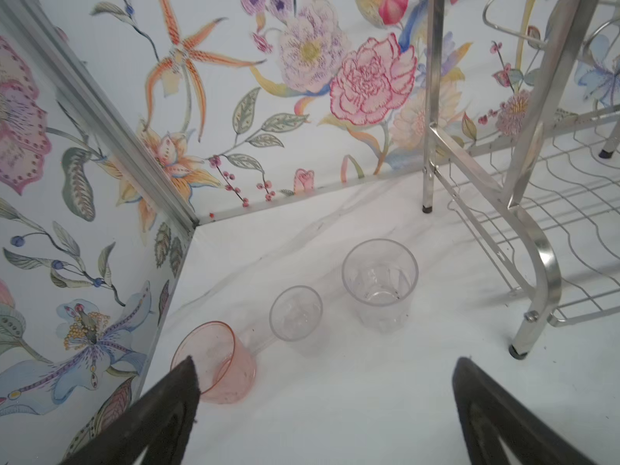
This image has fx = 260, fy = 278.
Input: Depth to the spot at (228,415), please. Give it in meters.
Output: approximately 0.323 m
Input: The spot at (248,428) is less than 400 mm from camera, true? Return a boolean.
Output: true
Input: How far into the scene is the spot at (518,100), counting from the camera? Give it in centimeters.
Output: approximately 48.1 cm
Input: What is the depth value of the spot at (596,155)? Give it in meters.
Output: approximately 0.415 m
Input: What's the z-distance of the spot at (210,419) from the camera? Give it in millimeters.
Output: approximately 326 mm
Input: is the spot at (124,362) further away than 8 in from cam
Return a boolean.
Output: true
